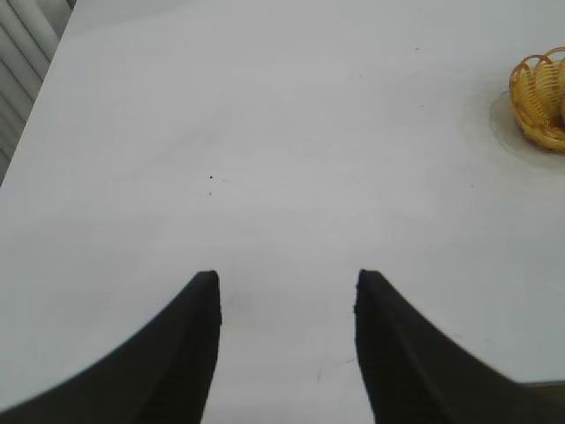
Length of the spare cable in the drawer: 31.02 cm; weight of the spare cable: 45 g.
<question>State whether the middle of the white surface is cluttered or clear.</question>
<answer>The middle of the white surface is clear apart from a few tiny specks.</answer>
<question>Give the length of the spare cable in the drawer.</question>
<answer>The spare cable in the drawer is 31.02 cm long.</answer>
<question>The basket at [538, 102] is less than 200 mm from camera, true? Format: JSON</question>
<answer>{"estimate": false}</answer>
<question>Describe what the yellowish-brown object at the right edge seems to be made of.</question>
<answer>It seems to be made of a woven material such as wicker or rattan.</answer>
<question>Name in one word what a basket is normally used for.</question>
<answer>Storage</answer>
